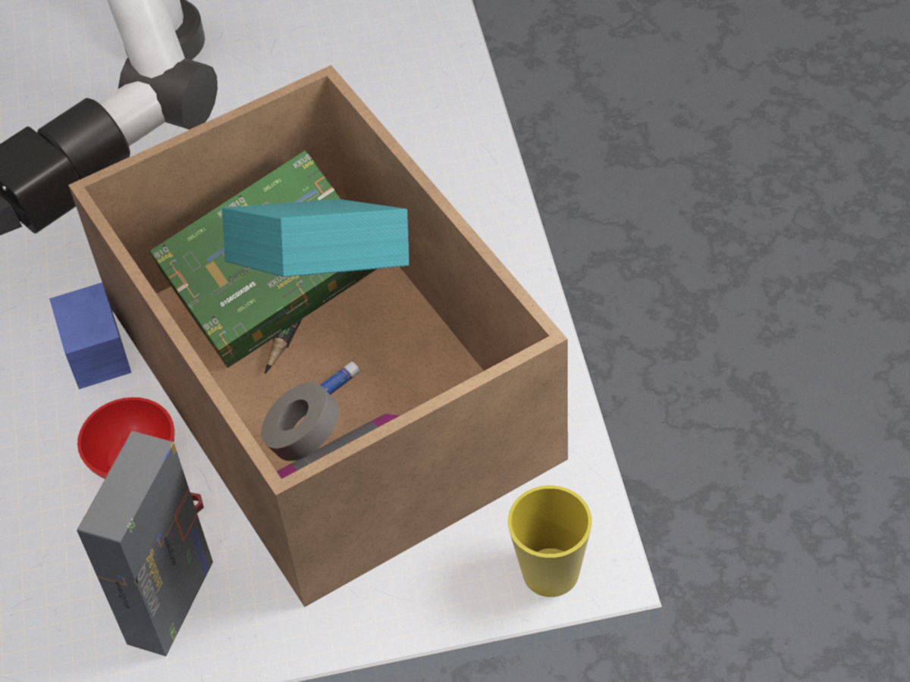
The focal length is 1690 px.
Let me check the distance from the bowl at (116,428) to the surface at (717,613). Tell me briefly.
0.97 metres

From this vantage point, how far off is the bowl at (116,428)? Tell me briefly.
About 1.49 metres.

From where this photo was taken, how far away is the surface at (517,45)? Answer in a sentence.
That's 2.86 metres.

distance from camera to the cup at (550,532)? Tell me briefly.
Roughly 1.39 metres.

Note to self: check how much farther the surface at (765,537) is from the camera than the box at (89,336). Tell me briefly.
About 0.74 metres further away.

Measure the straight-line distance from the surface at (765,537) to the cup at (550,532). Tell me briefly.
roughly 0.93 metres

